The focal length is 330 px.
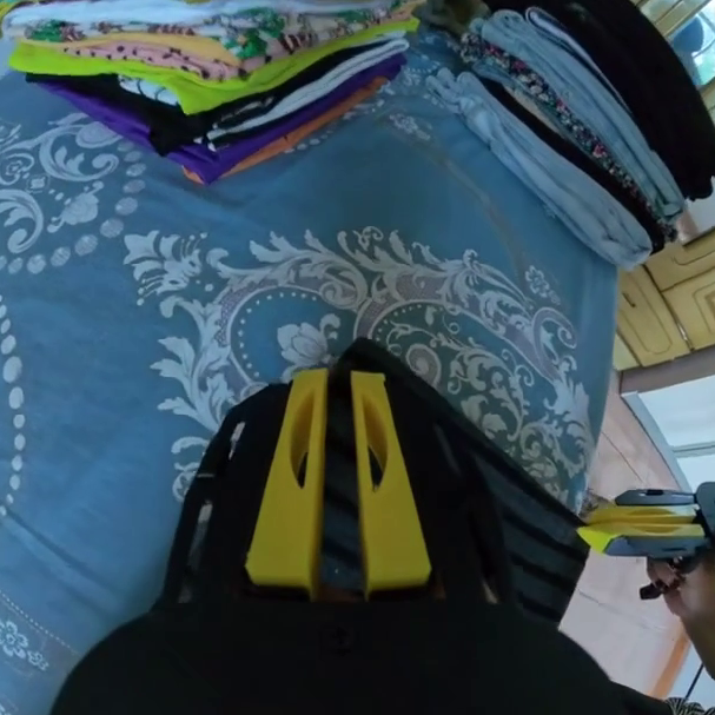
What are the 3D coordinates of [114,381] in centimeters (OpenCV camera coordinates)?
(-18.9, 1.5, 21.5)

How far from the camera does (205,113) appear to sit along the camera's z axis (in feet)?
0.72

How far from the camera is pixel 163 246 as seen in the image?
10.14 inches

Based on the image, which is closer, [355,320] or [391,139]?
[355,320]

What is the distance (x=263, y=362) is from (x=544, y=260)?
417mm

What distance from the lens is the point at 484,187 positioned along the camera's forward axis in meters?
0.43

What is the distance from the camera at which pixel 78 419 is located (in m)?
0.20

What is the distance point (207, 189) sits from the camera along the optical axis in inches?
11.34

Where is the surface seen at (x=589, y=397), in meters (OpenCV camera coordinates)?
(0.317, 0.048, 0.386)

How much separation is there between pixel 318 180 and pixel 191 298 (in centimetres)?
19.1

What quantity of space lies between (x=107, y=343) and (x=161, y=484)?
0.400 ft

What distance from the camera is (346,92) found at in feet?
1.08

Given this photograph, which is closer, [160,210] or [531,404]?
[160,210]

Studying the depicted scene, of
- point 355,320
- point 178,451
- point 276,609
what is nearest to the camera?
point 276,609

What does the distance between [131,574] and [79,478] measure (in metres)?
0.08

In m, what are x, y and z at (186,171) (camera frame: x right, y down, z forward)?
(-0.170, -0.193, 0.281)

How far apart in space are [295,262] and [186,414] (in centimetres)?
16.3

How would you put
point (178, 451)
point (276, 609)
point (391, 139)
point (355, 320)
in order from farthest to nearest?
point (391, 139) → point (355, 320) → point (178, 451) → point (276, 609)

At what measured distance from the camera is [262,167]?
12.46 inches

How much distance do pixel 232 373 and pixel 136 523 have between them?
14.0 cm

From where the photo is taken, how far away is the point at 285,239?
299 millimetres

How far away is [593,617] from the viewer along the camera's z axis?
1.14 meters

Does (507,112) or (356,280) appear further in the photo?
(507,112)
